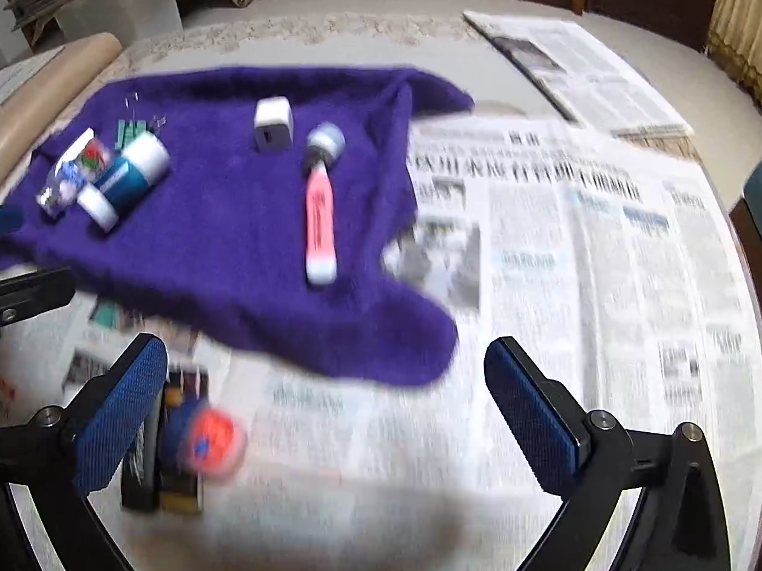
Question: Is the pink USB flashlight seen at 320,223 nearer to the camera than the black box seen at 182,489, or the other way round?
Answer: black box

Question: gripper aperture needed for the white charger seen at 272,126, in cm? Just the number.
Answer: 2.8

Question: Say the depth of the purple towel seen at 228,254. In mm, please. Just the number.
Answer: 220

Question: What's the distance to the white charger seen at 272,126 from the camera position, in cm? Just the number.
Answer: 25.6

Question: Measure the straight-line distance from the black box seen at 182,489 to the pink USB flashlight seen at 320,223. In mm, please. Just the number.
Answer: 159

